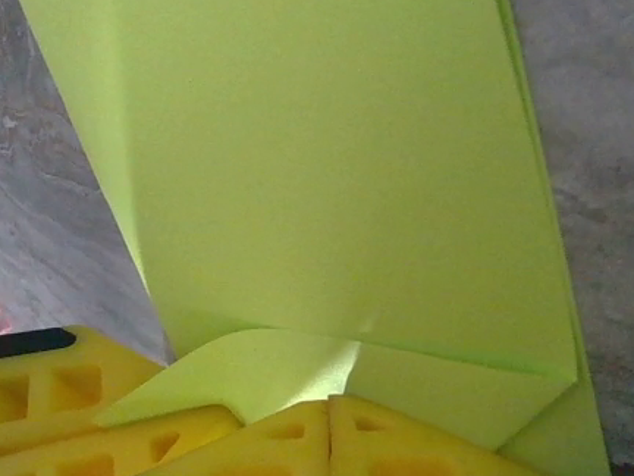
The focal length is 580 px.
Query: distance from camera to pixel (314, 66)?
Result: 7 cm.
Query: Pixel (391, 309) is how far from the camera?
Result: 8 cm.
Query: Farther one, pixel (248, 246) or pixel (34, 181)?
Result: Pixel (34, 181).
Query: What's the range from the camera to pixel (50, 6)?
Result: 11 cm.
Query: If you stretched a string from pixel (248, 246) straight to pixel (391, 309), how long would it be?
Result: 3 cm.
